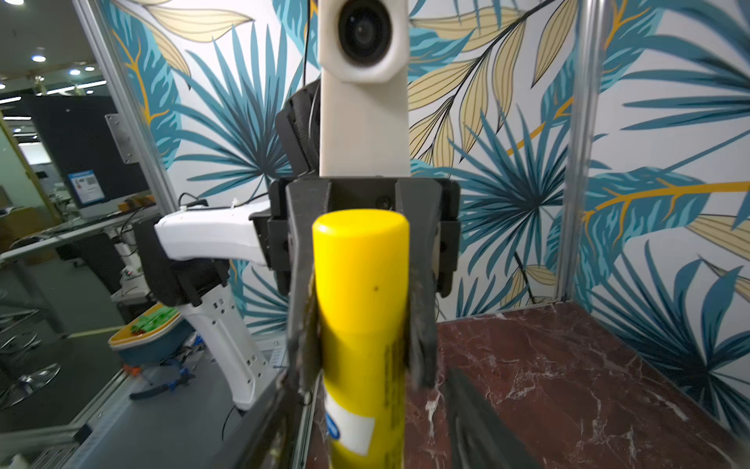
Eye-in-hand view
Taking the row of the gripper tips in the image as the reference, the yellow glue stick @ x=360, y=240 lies above it.
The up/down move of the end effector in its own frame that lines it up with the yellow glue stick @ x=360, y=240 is 6.0 cm up.
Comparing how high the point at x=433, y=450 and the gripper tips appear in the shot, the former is lower.
